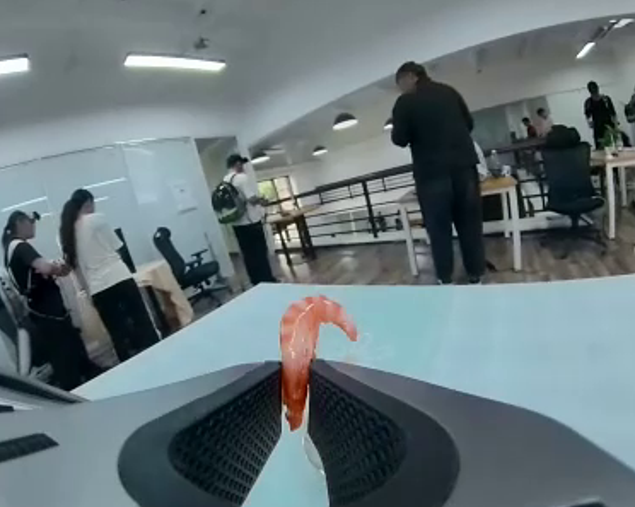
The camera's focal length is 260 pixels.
The photo places the orange shrimp seen at (x=302, y=350) at a depth of 0.3 ft.
The direct distance between point (x=217, y=291) and the orange shrimp seen at (x=302, y=350) works out to 10.7 ft.
The camera is separated from point (x=222, y=111) by 12.2 ft.
The actual distance between point (x=110, y=349) and point (x=176, y=45) is close to 12.6 ft.
Point (x=251, y=224) is at a depth of 8.7 ft.
